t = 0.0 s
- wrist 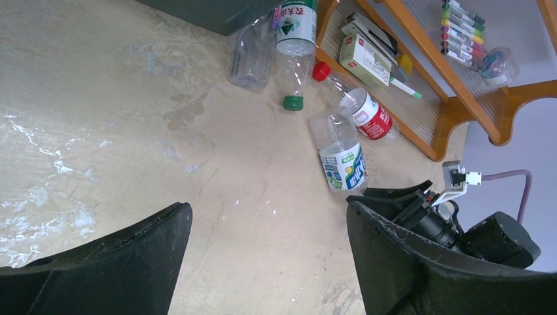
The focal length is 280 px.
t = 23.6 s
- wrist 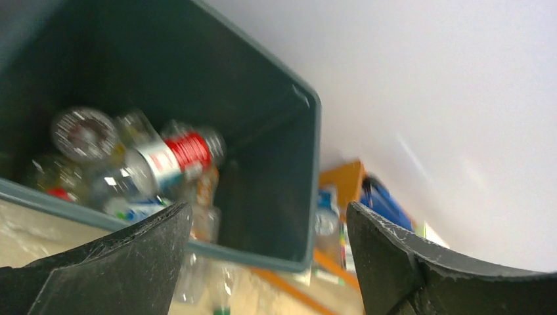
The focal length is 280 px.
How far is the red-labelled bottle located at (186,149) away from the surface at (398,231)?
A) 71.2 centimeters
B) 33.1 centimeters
B

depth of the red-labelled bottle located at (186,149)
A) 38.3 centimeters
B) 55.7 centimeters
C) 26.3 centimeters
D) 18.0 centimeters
A

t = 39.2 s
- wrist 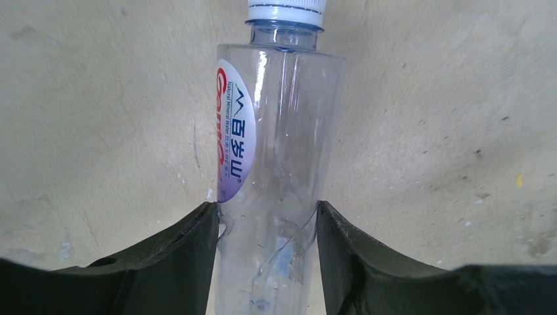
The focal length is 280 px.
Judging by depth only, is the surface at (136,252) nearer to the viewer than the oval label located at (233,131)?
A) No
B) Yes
B

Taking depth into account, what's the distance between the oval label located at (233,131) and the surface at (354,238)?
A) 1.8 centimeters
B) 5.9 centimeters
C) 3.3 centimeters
B

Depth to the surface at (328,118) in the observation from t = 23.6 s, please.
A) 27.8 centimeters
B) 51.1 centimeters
B

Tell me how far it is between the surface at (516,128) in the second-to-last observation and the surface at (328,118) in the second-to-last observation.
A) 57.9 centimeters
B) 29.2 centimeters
B

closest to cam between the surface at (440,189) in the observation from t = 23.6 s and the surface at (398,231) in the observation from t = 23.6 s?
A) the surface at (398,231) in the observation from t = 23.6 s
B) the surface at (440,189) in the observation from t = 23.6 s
A

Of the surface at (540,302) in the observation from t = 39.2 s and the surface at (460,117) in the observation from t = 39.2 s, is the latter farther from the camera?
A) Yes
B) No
A

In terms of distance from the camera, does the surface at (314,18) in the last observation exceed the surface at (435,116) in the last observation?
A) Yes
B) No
B

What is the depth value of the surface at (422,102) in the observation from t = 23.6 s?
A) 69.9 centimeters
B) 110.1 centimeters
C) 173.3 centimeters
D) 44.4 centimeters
D

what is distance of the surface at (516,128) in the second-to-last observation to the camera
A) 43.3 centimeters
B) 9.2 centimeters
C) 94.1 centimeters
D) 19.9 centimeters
A

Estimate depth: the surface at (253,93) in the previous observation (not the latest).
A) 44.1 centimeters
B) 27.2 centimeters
A

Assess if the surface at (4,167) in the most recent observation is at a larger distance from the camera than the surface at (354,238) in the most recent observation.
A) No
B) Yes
B

